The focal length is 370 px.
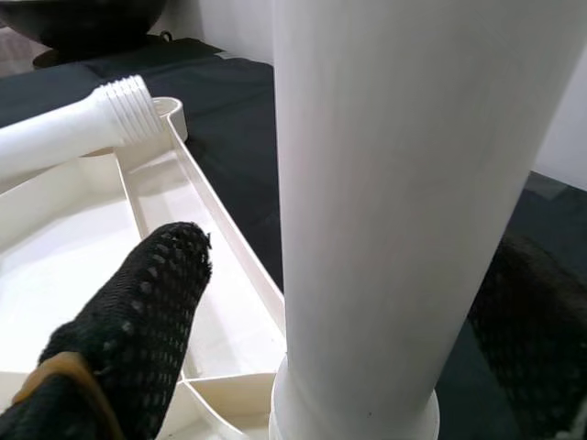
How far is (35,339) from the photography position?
15.8cm

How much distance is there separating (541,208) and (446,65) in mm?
241

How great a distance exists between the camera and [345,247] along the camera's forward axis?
0.06 m

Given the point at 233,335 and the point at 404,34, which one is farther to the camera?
the point at 233,335

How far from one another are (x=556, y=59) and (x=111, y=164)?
0.25m

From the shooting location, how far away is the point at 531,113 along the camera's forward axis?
1.65 inches

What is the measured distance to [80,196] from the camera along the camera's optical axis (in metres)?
0.24

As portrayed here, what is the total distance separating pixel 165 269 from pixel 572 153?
12.14 inches

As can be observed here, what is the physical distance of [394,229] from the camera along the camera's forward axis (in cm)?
5.0

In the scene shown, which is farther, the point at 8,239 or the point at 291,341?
the point at 8,239

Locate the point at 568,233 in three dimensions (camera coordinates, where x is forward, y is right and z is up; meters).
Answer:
(0.213, 0.160, -0.011)

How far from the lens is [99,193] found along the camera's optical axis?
243 mm

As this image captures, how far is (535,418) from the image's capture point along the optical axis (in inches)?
2.52

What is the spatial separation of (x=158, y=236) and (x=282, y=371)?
0.04 meters

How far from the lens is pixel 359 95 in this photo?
0.04 meters

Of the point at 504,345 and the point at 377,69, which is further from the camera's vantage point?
the point at 504,345

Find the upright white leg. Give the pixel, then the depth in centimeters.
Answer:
(403, 183), 4.7 centimeters

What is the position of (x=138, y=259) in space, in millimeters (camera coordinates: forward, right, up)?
(72, -30, -9)
